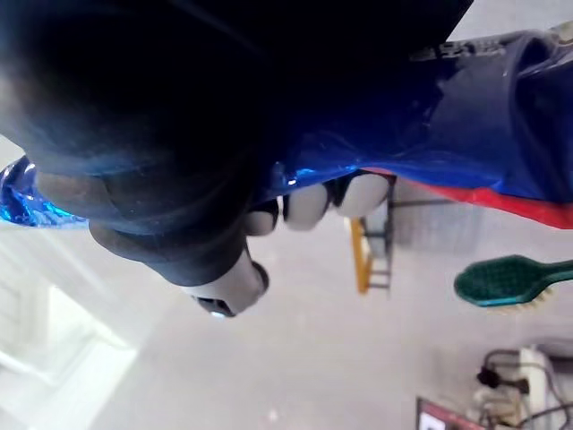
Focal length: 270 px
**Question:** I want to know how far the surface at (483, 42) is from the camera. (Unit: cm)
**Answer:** 7.2 cm

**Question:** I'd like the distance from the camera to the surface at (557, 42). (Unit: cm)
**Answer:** 6.7 cm

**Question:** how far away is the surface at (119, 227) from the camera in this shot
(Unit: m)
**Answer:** 0.064 m

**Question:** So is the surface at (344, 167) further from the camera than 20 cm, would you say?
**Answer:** No

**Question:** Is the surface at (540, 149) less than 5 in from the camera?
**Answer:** Yes

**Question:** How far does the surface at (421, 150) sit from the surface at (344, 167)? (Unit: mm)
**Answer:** 21 mm

